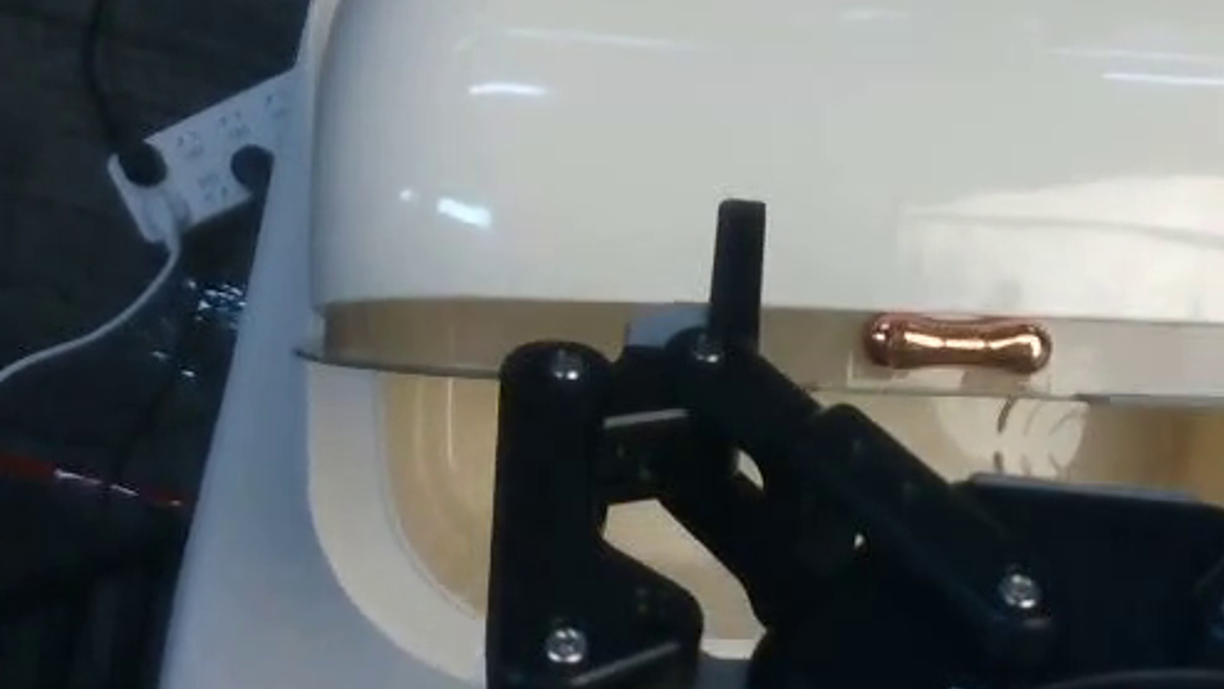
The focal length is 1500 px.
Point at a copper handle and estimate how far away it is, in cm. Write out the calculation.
Pixel: (900, 338)
Opposite edges: (865, 339), (1051, 346)
Size in pixels = sqrt((1051 - 865)^2 + (346 - 339)^2) = 186 px
Real size ≈ 4.3 cm
Distance from the camera = focal length * real size / size in pixels = 1500 * 4.3 / 186 = 34.7 cm
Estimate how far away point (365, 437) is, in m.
0.454
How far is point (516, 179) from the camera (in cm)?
34.0
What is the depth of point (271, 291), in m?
0.584
